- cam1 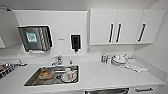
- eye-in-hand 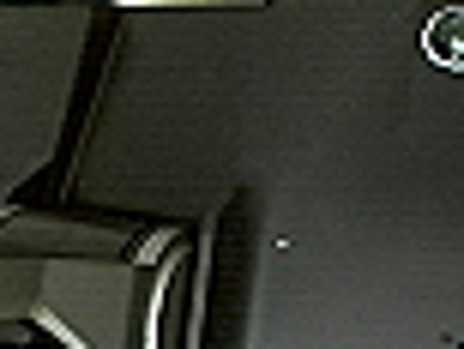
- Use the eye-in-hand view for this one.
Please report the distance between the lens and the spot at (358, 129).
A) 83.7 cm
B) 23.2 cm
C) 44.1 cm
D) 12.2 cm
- C
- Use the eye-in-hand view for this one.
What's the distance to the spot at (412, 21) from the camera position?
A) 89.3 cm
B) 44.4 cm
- B
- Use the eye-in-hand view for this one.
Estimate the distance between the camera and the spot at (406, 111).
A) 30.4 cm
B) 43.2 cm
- B
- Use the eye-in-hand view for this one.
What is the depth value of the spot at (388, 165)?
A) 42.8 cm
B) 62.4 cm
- A
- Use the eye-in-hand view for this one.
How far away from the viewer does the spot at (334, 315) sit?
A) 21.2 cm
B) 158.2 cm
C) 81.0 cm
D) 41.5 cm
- D
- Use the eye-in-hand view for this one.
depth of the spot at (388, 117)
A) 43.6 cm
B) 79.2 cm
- A
